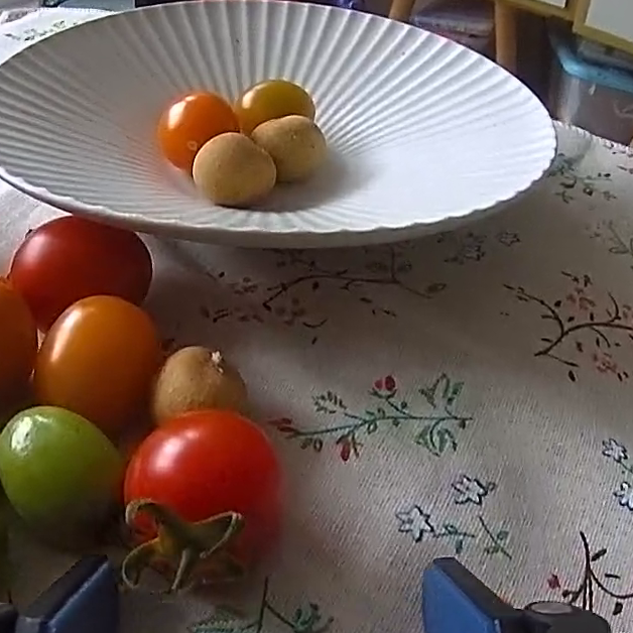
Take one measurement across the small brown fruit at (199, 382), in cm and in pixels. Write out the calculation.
Real size ≈ 2.1 cm
Endpoints: (153, 388), (241, 377)
Apparent size = √((241 - 153)² + (388 - 377)²) = 89 px
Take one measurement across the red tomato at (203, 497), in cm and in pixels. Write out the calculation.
Real size ≈ 3.5 cm
Endpoints: (203, 410), (203, 584)
Apparent size = 584 - 410 = 174 px
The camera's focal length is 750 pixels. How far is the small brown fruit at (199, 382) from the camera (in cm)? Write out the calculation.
Distance = focal length × real size / apparent size = 750 × 2.1 / 89 = 17.7 cm
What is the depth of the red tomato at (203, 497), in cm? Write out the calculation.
Distance = focal length × real size / apparent size = 750 × 3.5 / 174 = 15.1 cm
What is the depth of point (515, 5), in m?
0.944
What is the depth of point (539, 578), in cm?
16.3
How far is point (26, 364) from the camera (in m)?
0.178
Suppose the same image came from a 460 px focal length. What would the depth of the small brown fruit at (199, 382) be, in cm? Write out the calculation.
Distance = focal length × real size / apparent size = 460 × 2.1 / 89 = 10.9 cm
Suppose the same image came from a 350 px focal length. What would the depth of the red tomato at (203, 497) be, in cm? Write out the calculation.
Distance = focal length × real size / apparent size = 350 × 3.5 / 174 = 7.0 cm
